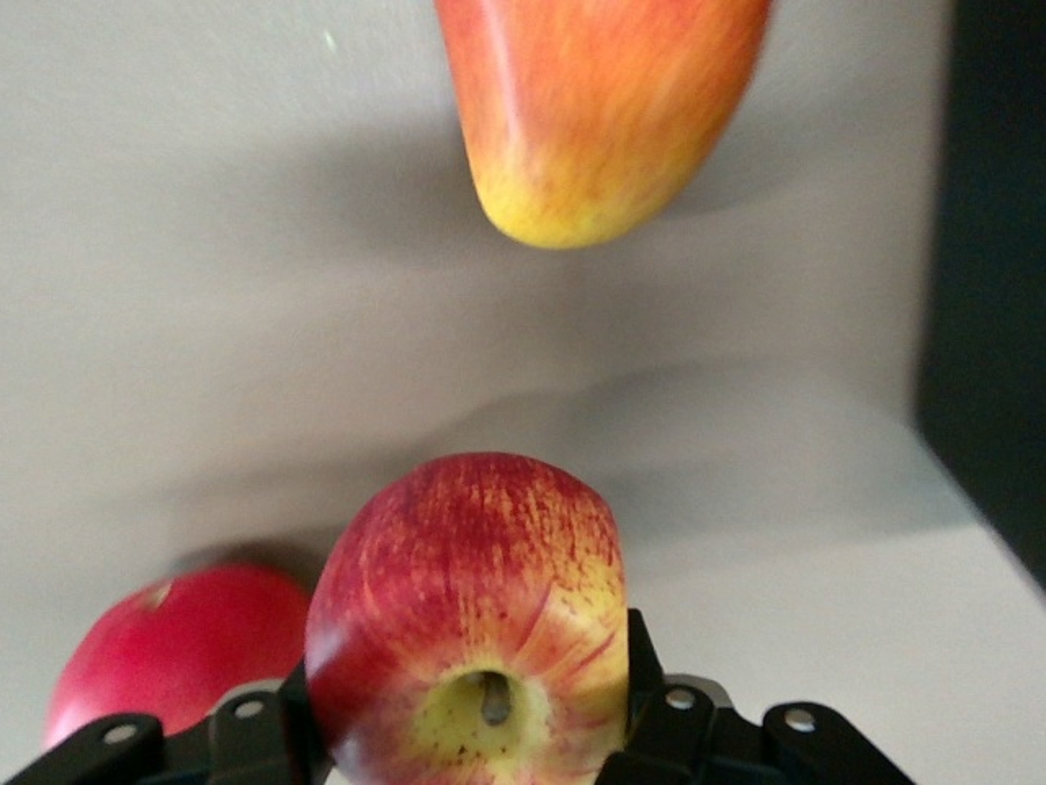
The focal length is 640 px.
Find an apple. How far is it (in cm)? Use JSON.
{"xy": [466, 630], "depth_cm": 11.7}
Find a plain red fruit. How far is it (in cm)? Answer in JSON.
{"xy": [193, 636], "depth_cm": 17.8}
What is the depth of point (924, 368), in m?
0.186
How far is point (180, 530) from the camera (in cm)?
21.4
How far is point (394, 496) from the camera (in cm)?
13.9
